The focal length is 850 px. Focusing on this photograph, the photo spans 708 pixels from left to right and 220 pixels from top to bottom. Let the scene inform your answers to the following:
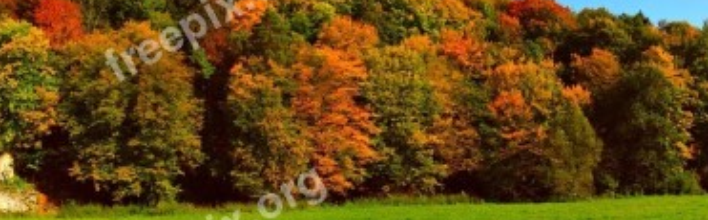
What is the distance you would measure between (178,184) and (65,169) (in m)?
10.7

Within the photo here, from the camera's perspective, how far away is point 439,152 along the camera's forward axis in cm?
7757

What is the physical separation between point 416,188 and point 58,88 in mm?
33673

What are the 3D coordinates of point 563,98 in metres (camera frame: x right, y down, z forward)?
(18.99, -1.09, 80.26)

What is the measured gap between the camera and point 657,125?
271ft

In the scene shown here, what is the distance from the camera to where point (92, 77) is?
73.0 meters

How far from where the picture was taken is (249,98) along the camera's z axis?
69.3 metres

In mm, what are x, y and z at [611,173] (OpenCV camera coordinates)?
(23641, 5789, 82052)

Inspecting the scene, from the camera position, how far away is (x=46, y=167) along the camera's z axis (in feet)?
239

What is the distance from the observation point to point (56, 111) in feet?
239

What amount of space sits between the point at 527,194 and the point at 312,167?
19011 millimetres

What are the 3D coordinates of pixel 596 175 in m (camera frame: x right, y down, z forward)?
(21.93, 5.89, 80.80)

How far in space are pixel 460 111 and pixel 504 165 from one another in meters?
7.11

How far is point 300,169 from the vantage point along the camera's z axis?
68609mm

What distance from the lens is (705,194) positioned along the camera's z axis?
7845cm

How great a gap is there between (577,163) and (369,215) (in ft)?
92.7

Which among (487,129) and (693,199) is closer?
(693,199)

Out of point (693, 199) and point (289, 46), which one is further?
point (289, 46)

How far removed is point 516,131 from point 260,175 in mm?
24181

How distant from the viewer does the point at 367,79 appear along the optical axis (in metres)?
77.5
